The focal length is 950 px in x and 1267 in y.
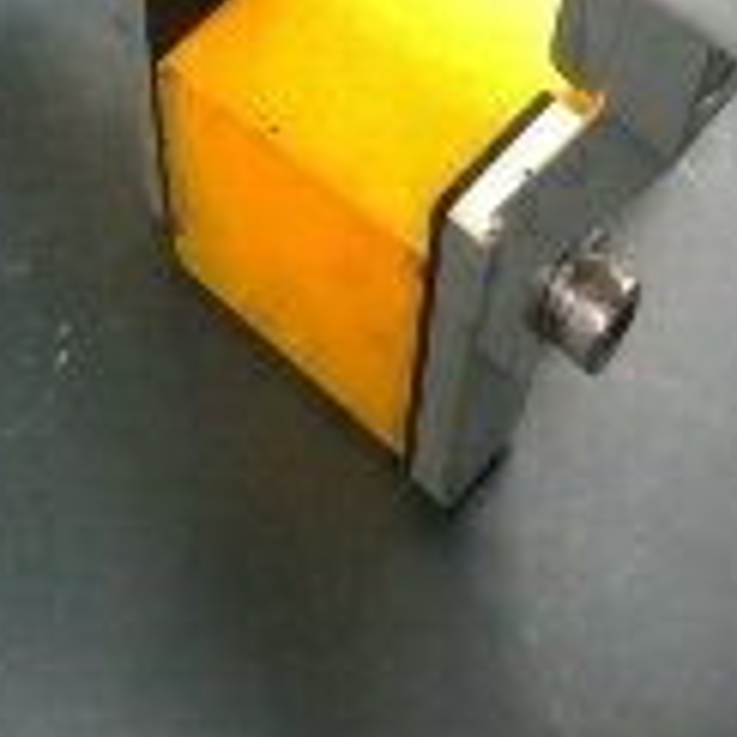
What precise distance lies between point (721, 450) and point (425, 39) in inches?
2.56

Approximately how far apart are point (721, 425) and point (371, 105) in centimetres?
6.5

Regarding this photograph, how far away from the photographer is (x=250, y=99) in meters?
0.14

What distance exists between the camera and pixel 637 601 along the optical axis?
13.5 cm

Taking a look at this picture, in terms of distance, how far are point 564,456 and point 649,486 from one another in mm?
13

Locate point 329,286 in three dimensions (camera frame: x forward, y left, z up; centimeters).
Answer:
(14.2, 0.6, 0.9)

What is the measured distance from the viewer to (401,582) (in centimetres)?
13.5

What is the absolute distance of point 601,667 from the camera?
0.13 metres

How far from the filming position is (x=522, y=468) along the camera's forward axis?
0.476 ft

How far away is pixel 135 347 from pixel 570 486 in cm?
7.1

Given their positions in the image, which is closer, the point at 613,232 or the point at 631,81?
the point at 631,81

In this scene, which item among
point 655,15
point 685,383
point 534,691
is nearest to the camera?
point 655,15

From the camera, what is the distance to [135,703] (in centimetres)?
12.4

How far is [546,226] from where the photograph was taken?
0.12 metres

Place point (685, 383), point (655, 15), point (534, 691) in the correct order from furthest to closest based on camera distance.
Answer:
point (685, 383), point (534, 691), point (655, 15)

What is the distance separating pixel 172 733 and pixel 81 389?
1.87 inches

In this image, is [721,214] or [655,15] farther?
[721,214]

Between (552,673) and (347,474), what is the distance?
37 millimetres

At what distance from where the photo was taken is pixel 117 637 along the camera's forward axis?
128 mm

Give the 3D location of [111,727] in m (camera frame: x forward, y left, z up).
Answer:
(0.122, 0.034, -0.036)

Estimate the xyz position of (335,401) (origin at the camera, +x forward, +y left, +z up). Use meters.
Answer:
(0.149, 0.005, -0.004)

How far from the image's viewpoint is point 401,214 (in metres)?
0.13

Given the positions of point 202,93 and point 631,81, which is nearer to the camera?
point 631,81
